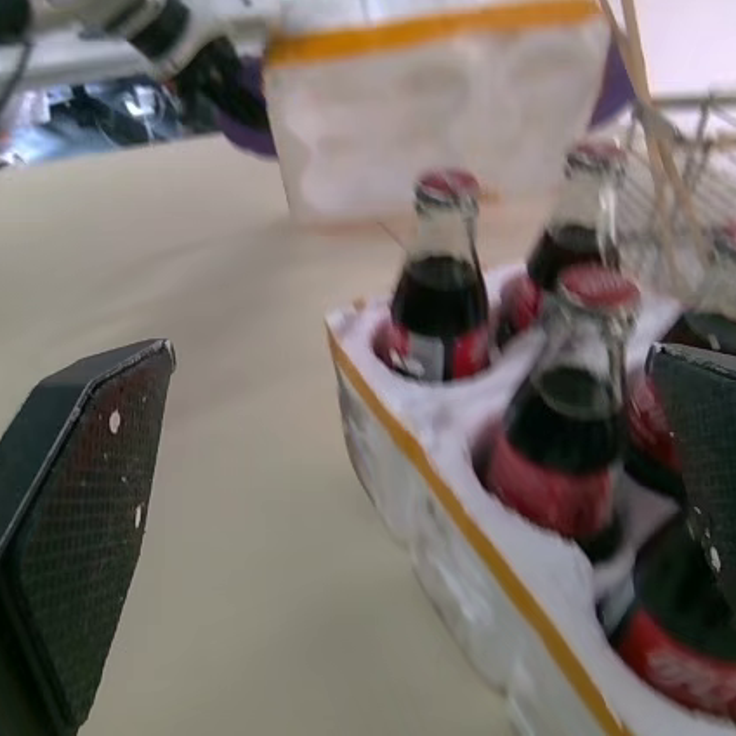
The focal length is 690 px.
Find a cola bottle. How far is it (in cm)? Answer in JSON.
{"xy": [554, 459], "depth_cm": 25.0}
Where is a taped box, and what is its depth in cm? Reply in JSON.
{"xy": [516, 589], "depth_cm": 23.5}
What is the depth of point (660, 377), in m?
0.101
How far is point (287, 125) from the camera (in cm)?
51.4
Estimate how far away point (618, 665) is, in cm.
20.6
